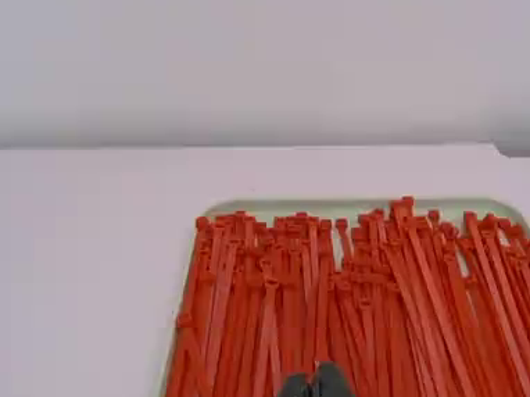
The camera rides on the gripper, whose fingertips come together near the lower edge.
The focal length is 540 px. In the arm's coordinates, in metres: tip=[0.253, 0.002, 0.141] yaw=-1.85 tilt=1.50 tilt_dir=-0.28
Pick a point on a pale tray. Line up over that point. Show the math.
Pale tray: pixel (342, 206)
Spot straight below the gripper: below the picture
Gap right in the picture ≈ 0.026 m
Gap up in the picture ≈ 0.332 m
Picture right, in the arm's axes = (cos(yaw), sin(yaw)) = (cos(-1.85), sin(-1.85)) = (-0.276, -0.961)
Picture up, in the arm's axes = (-sin(yaw), cos(yaw)) = (0.961, -0.276)
Move = gap right × picture right + gap up × picture up = 0.026 × (-0.276, -0.961) + 0.332 × (0.961, -0.276) = (0.312, -0.117) m
New position = tip + move = (0.253, 0.002) + (0.312, -0.117) = (0.565, -0.115) m
Length of the move = √(0.312² + (-0.117)²) = 0.333 m
Lined up to begin with (within 0.02 m)? 0.333 ≥ 0.02, so no
